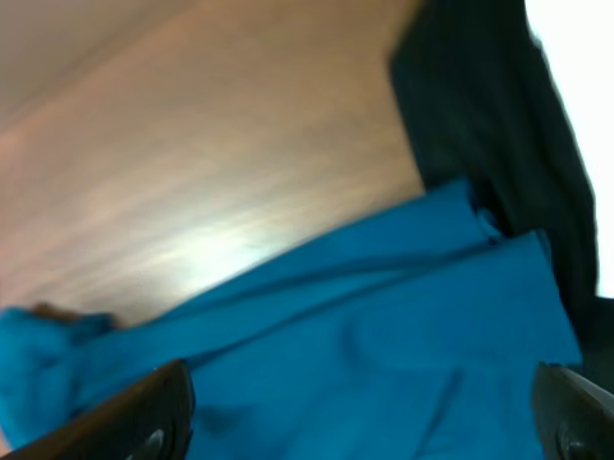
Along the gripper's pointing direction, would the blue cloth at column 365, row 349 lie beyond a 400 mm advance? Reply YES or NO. NO
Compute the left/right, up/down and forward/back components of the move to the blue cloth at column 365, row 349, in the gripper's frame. left 6 mm, down 155 mm and forward 191 mm
